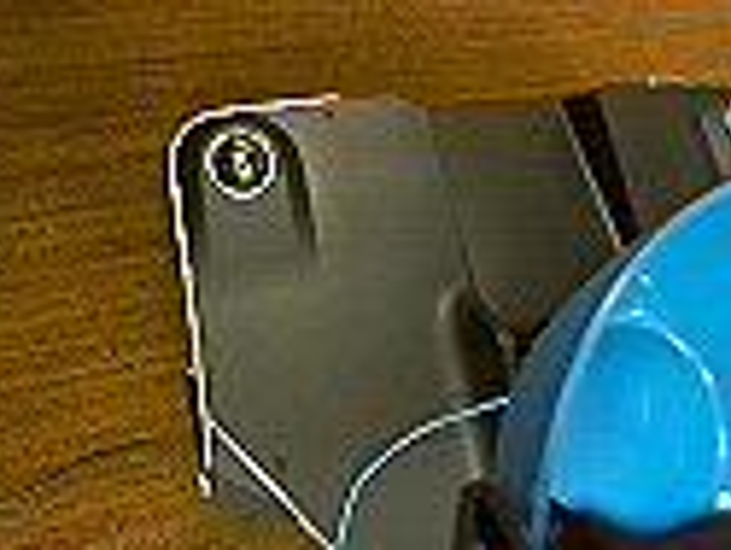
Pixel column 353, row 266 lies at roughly 17.2 inches from the camera.
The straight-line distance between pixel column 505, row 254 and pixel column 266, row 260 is 8.9 inches.
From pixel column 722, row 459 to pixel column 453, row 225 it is 12.1 inches.
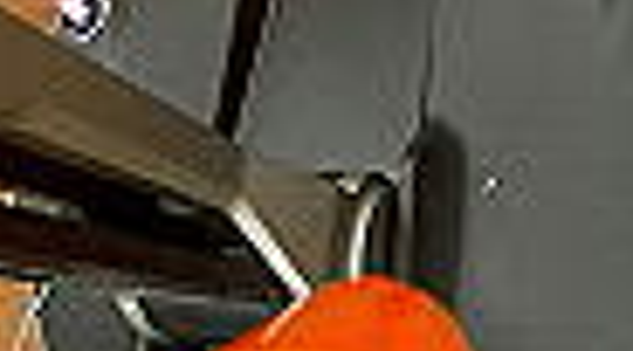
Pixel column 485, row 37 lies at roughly 18.1 inches from the camera.
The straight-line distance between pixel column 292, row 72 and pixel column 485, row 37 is 7.6 inches.
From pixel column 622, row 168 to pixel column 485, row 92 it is 4.4 inches.
